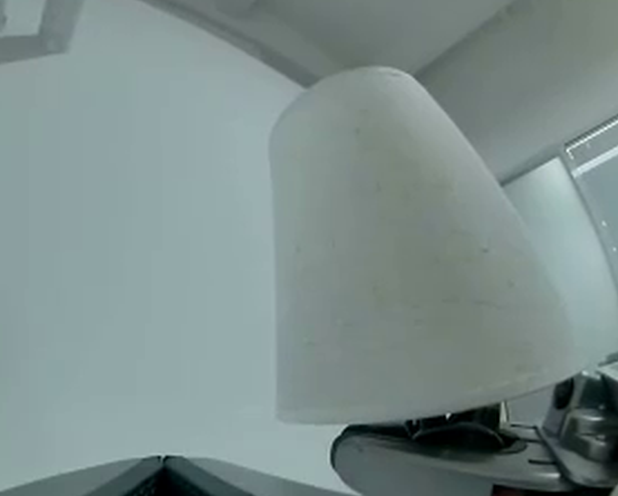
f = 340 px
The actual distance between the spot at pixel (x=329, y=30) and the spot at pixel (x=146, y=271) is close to 2648 mm.
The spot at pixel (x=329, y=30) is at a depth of 2544 mm.
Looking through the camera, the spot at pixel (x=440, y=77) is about 3096 mm away.
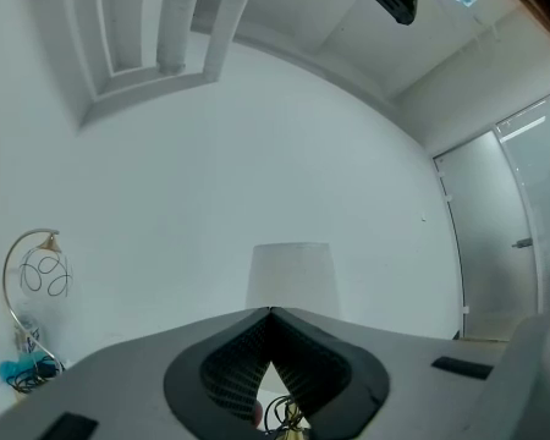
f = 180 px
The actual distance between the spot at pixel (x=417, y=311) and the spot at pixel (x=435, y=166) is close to 2059 mm.
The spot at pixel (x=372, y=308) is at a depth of 855 mm.
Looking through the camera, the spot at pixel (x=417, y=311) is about 1054 mm away.
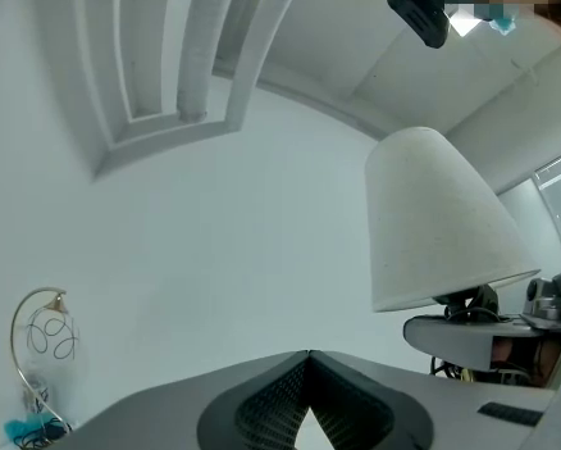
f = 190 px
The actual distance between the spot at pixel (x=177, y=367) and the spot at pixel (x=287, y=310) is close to 393 mm.
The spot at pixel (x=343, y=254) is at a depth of 821 mm.
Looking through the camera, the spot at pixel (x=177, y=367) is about 450 mm away.
